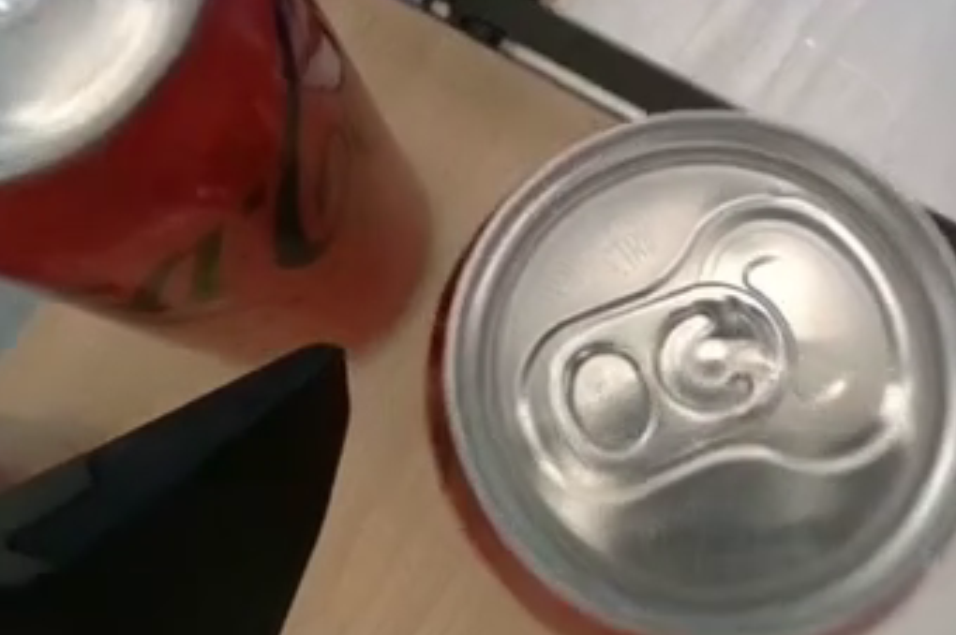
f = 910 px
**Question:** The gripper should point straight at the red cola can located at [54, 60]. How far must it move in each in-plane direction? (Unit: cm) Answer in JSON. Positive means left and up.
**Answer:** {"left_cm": 6.9, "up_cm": 3.9}

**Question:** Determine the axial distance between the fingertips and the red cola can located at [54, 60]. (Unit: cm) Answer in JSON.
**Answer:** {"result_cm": 0.8}

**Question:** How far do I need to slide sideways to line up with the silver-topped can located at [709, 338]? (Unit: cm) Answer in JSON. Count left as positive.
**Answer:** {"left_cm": -0.4}

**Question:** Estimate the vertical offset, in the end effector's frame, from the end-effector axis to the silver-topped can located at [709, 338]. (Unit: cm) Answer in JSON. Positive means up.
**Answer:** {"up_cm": 1.6}

